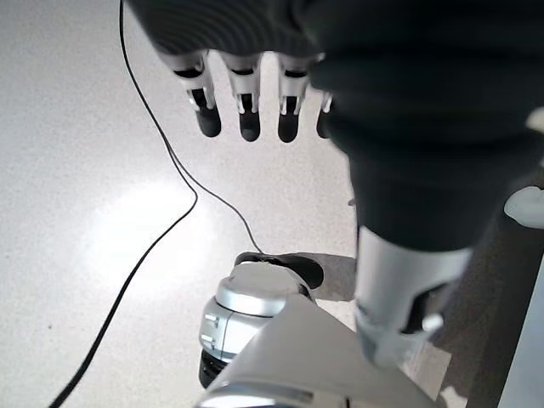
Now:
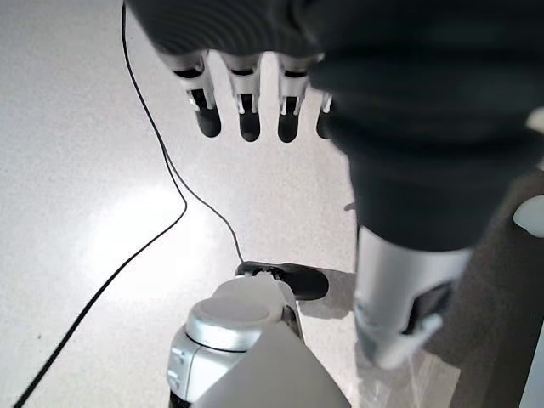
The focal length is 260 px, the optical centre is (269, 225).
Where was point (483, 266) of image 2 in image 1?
[474, 255]
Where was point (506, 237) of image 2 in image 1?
[497, 228]
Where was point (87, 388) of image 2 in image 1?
[96, 373]
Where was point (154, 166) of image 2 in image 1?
[155, 161]
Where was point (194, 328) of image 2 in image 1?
moved
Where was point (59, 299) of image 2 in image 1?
[68, 291]
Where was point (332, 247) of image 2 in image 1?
[328, 239]
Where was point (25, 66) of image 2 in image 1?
[27, 65]
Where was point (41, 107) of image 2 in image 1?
[43, 105]
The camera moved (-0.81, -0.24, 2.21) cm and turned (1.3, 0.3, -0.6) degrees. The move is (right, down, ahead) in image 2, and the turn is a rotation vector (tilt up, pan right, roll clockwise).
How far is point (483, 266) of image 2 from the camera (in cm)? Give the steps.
Same point in image 1: (474, 255)
Lens distortion: small
With the camera's turn undone = (474, 255) rotated by (-1.3, -0.3, 0.6) degrees = (472, 263)
Shift in x = 472 - 483 = -11 px
Pixels from centre = 472 - 269 = 203 px
Depth = (focal length * move right - pixels from centre * move ahead) / shift = (260 * (-0.81) - 203 * 2.21) / (-11) = (-210.6 - 448.63) / (-11) = -659.23 / (-11) = 59.9 cm
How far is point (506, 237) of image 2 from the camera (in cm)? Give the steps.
Same point in image 1: (497, 228)
Lens distortion: too large to triangulate
Estimated depth: about 61.8 cm
